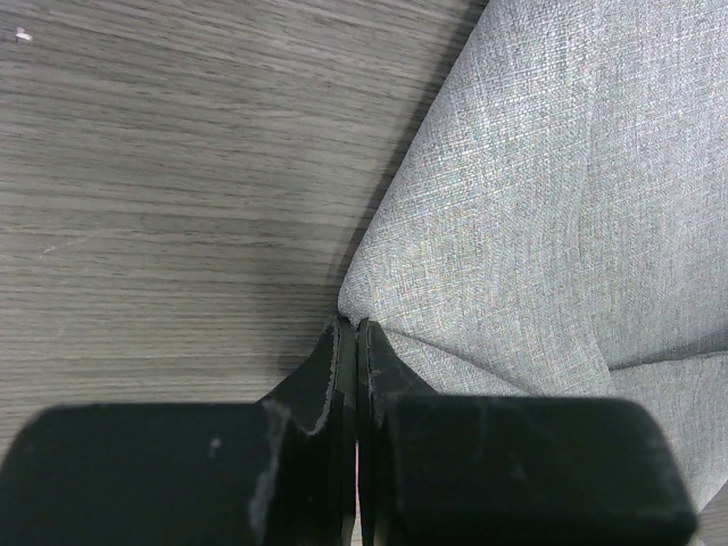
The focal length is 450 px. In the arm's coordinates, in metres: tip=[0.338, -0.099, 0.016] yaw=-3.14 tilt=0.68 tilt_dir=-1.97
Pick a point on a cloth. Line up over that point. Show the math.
Cloth: at (542, 255)
Going straight down, the gripper lands at: (351, 325)
Gap right in the picture: about 0.074 m
Gap up in the picture: about 0.021 m
Picture right, in the arm's axes = (cos(yaw), sin(yaw)) = (cos(-3.14), sin(-3.14)) = (-1.000, -0.002)
Picture up, in the arm's axes = (-sin(yaw), cos(yaw)) = (0.002, -1.000)
Move = gap right * picture right + gap up * picture up = 0.074 * (-1.000, -0.002) + 0.021 * (0.002, -1.000) = (-0.074, -0.021) m
Target = tip + move = (0.338, -0.099) + (-0.074, -0.021) = (0.264, -0.120) m
Distance to move = sqrt((-0.074)^2 + (-0.021)^2) = 0.077 m
Lined up before moving (within 0.02 m)? 0.077 >= 0.02, so no
